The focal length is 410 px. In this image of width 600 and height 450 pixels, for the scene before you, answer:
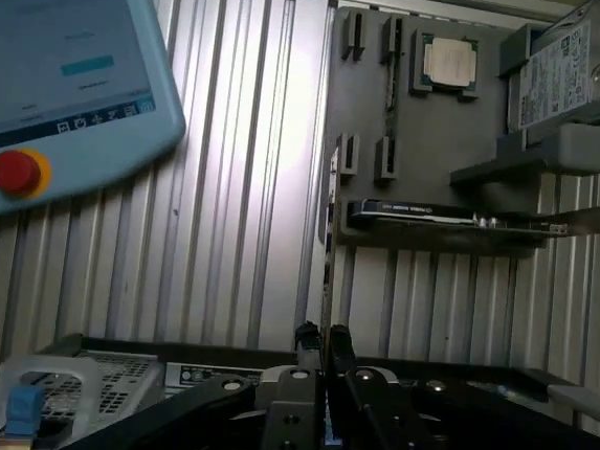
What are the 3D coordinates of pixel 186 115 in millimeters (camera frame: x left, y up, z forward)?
(99, 95, 356)

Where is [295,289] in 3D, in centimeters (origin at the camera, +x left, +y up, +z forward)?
(0.4, -5.7, 36.3)

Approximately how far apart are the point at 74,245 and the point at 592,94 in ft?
1.33

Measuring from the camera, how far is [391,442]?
3.05 inches

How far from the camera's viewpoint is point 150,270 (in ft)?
1.13

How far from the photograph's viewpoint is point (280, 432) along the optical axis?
0.08 m

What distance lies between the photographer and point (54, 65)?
0.31m

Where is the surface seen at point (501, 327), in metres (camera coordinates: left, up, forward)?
(-0.187, -0.095, 0.386)

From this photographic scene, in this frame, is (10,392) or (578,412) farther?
(578,412)

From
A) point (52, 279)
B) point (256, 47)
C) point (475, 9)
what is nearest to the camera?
point (52, 279)

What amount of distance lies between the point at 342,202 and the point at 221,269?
0.389 ft

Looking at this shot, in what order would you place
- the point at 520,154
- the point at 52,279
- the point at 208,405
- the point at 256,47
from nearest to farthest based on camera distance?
1. the point at 208,405
2. the point at 520,154
3. the point at 52,279
4. the point at 256,47

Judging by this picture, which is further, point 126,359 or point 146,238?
point 146,238

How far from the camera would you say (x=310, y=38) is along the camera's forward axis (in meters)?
0.38

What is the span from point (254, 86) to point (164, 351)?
239 millimetres

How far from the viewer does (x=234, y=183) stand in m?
0.36

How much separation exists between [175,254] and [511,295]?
1.023 feet

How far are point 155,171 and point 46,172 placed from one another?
0.08m

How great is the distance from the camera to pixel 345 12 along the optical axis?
1.215 feet

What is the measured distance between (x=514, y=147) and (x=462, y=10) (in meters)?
0.15

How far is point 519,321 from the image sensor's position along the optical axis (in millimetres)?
388

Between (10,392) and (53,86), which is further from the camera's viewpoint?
(53,86)

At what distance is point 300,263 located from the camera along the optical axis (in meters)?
0.36
